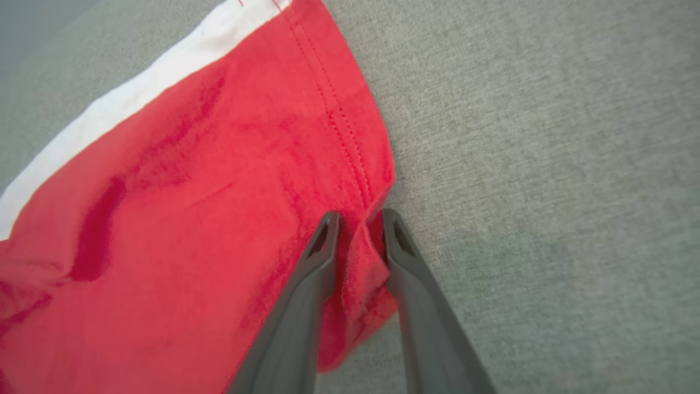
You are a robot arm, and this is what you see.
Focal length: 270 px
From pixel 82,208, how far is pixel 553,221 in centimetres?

19.9 centimeters.

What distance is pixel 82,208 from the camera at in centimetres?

12.6 centimeters.

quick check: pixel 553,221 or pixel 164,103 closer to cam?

Pixel 553,221.

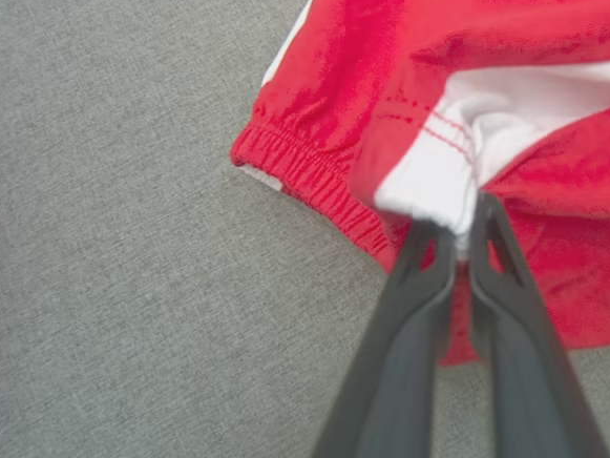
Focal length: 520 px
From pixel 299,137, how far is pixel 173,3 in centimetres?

11.0 centimeters.

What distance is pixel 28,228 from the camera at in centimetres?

26.6 centimeters.

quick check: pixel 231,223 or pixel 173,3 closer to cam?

Pixel 231,223.

